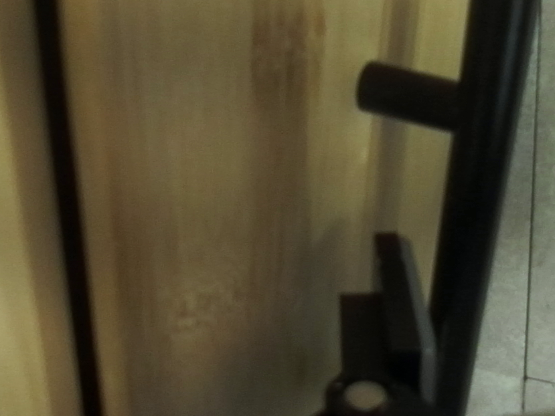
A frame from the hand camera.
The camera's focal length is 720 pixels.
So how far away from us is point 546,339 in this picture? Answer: In this image, the depth of point 546,339 is roughly 23.6 centimetres.
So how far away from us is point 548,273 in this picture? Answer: In this image, the depth of point 548,273 is roughly 22.8 centimetres.
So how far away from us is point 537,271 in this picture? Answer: In this image, the depth of point 537,271 is roughly 23.0 centimetres.
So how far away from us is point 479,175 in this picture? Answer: In this image, the depth of point 479,175 is roughly 12.6 centimetres.
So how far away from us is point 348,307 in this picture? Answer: In this image, the depth of point 348,307 is roughly 13.3 centimetres.
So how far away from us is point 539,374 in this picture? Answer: In this image, the depth of point 539,374 is roughly 24.2 centimetres.
